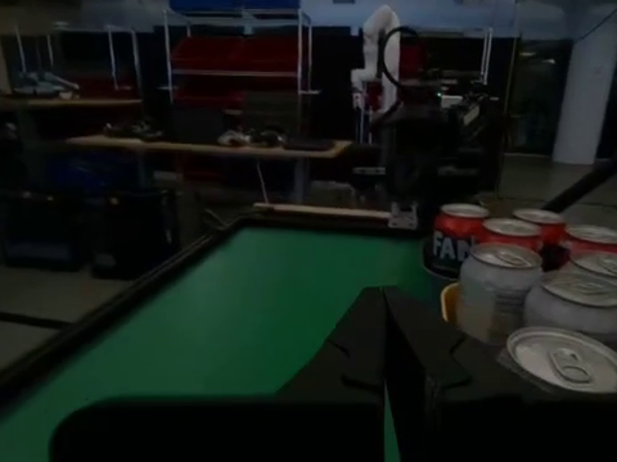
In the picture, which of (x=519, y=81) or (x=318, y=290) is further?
(x=519, y=81)

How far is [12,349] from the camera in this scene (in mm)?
1870

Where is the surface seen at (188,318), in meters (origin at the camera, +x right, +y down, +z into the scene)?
(-0.133, 0.098, 0.474)

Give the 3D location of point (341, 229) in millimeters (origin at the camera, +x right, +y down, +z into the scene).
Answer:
(62, -3, 778)

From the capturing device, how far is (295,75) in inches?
136.82

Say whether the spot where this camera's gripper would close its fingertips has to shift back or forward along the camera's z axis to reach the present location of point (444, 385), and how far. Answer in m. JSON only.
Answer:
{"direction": "back", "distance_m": 0.050}

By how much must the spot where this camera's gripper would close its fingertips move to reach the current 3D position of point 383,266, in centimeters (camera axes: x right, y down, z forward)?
(9.5, 3.2, 50.6)

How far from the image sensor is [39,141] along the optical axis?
3042 millimetres

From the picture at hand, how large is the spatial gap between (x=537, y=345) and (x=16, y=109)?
376.6 centimetres

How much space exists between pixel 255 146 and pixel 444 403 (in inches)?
104.43

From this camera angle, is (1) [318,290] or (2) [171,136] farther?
(2) [171,136]

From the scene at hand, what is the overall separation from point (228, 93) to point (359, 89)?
4.883 ft

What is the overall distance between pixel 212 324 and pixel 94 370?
0.120 meters

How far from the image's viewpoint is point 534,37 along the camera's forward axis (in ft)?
12.873

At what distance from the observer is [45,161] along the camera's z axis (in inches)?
120.65

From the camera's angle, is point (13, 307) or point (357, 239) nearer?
point (357, 239)

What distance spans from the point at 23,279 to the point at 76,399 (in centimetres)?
267.2

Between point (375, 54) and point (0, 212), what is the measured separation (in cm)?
249.6

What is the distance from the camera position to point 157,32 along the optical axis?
391.2 cm

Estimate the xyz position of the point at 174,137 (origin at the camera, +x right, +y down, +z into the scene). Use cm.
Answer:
(-85.9, -60.0, 275.1)

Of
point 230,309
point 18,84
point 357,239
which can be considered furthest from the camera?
point 18,84

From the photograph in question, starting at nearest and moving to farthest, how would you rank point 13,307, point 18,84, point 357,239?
point 357,239 < point 13,307 < point 18,84

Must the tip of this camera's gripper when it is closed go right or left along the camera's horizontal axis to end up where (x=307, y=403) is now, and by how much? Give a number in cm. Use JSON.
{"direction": "left", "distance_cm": 1.8}

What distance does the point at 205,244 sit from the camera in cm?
68.1

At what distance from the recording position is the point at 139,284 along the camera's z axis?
1.768 feet

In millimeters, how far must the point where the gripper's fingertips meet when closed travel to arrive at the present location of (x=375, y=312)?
23

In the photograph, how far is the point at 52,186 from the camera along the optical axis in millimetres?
2726
